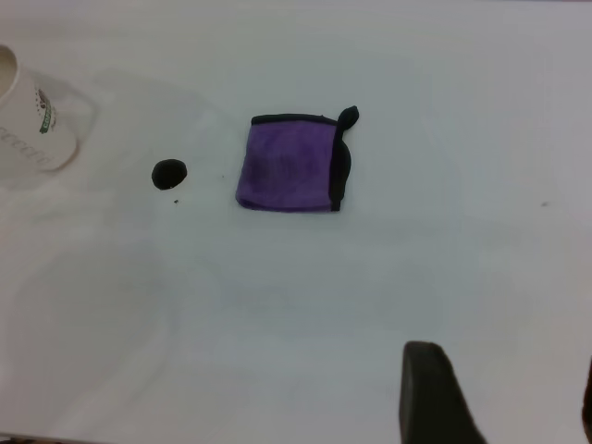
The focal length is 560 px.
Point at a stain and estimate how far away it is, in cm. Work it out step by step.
Location: (169, 174)
Endpoints: (152, 174), (187, 174)
Size in pixels = 187 - 152 = 35 px
Real size ≈ 3.8 cm
Depth = focal length * real size / size in pixels = 560 * 3.8 / 35 = 60.8 cm
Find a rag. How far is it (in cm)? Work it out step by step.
Location: (288, 166)
Endpoints: (246, 148), (350, 165)
Size in pixels = sqrt((350 - 246)^2 + (165 - 148)^2) = 105 px
Real size ≈ 11.4 cm
Depth = focal length * real size / size in pixels = 560 * 11.4 / 105 = 60.8 cm
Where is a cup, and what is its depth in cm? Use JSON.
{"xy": [32, 121], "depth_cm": 56.1}
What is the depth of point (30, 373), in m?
0.50
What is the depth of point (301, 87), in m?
0.67
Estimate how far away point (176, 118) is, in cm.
65.4
